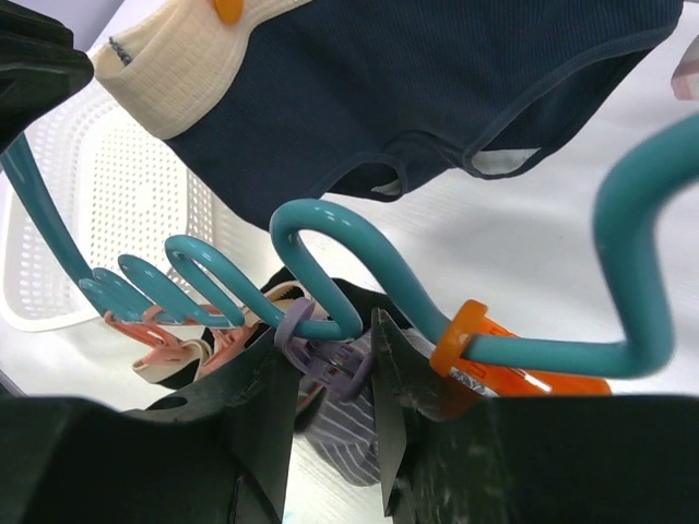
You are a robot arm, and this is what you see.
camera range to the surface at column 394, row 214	17.4 in
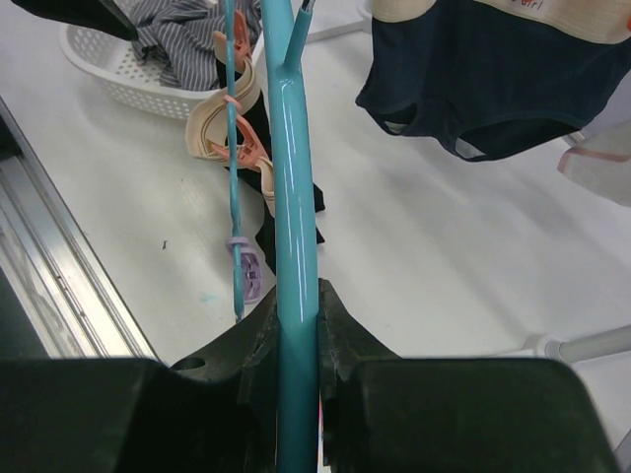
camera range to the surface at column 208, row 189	20.1 in
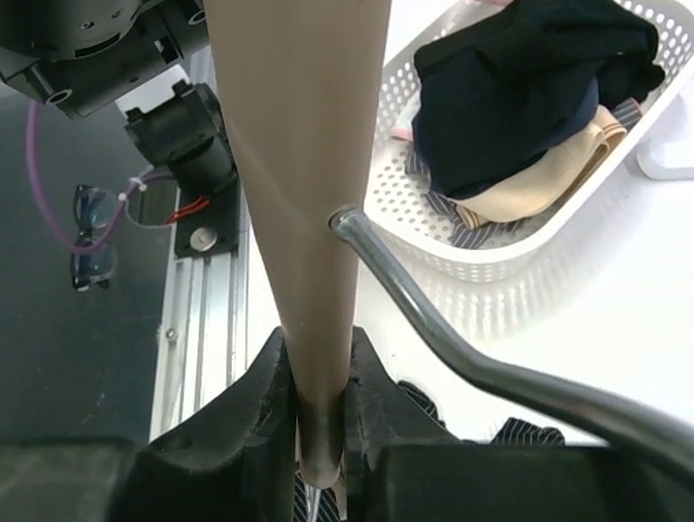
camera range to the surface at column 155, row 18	7.4 in
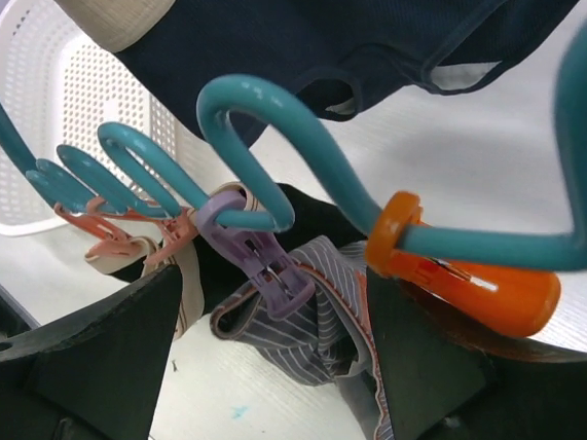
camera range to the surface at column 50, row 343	3.0 in
